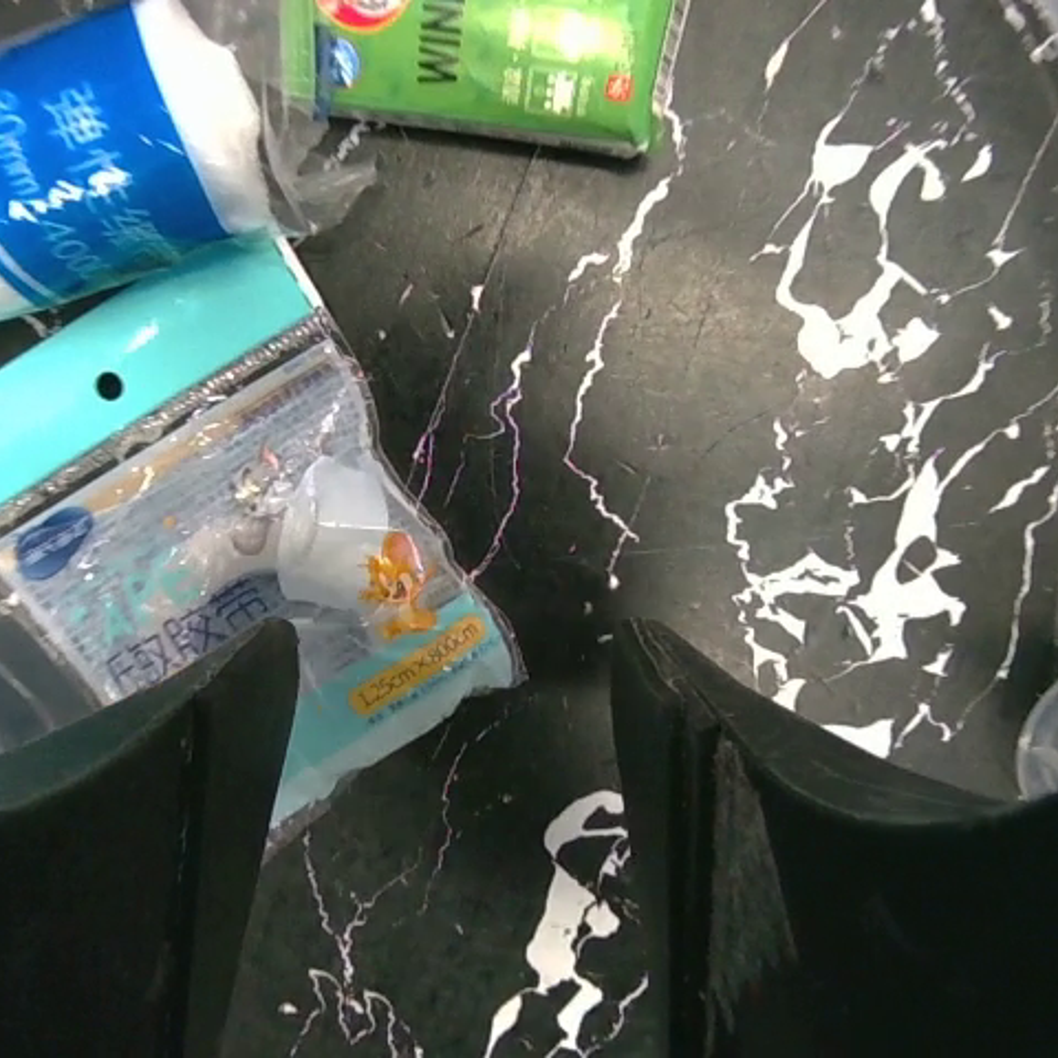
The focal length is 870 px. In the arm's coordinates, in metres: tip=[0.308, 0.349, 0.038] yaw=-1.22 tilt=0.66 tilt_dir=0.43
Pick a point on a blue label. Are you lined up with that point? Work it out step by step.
Blue label: pixel (49, 137)
Going straight down, the gripper lands at: (455, 624)
Gap right in the image ≈ -0.052 m
Gap up in the image ≈ 0.076 m
Image right, in the arm's axes = (cos(yaw), sin(yaw)) = (cos(-1.22), sin(-1.22)) = (0.344, -0.939)
Image up, in the arm's axes = (-sin(yaw), cos(yaw)) = (0.939, 0.344)
Move = gap right × image right + gap up × image up = -0.052 × (0.344, -0.939) + 0.076 × (0.939, 0.344) = (0.053, 0.075) m
New position = tip + move = (0.308, 0.349) + (0.053, 0.075) = (0.361, 0.424) m
Length of the move = √(0.053² + 0.075²) = 0.092 m
Lined up (within 0.02 m)? 0.092 ≥ 0.02, so no
